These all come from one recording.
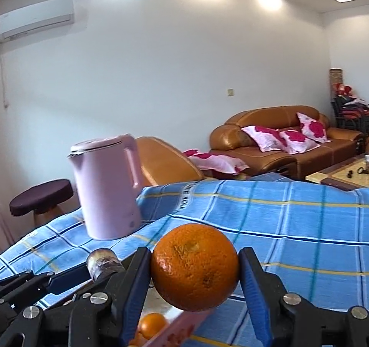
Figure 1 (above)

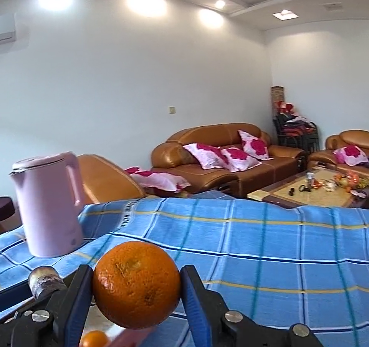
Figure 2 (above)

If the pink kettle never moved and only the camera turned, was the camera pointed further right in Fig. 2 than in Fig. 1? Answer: yes
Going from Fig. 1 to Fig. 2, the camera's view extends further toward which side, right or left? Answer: right
